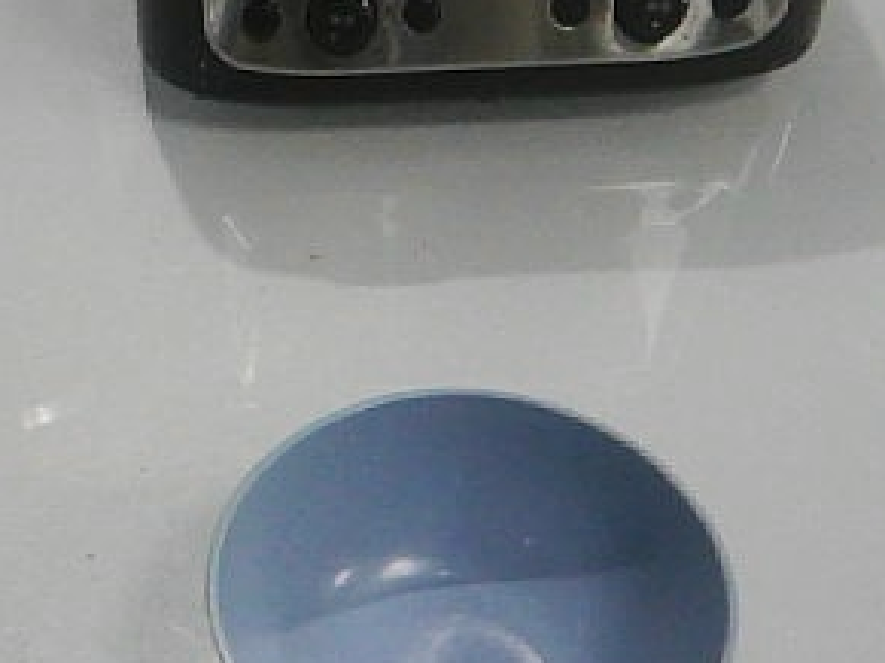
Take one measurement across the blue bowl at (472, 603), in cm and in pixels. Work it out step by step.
Physical size ≈ 13.3 cm
Edge pixels: (208, 603), (731, 603)
Size in the image = 731 − 208 = 523 px
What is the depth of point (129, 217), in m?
0.556
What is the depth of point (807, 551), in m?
0.453
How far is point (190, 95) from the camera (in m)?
0.601
